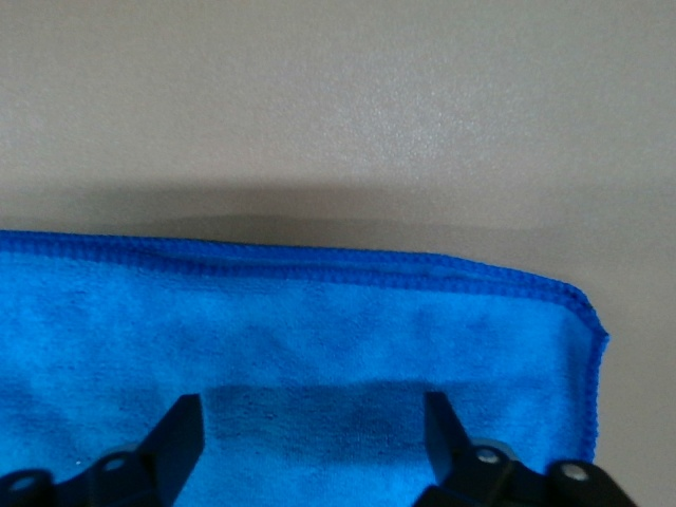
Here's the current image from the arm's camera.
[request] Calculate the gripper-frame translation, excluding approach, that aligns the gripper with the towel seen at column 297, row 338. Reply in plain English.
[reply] Depth aside, aligning with the towel seen at column 297, row 338 needs a move of 0.5 centimeters to the left and 3.1 centimeters up.
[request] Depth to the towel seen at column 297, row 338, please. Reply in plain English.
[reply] The distance between the camera and the towel seen at column 297, row 338 comes out to 14.8 centimeters.
